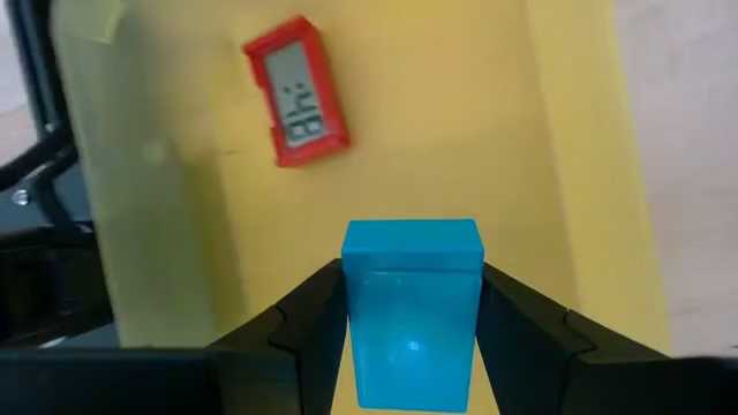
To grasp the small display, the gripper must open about 1.3 inches.
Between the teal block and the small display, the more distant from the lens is the small display.
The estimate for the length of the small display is 2.5 inches.
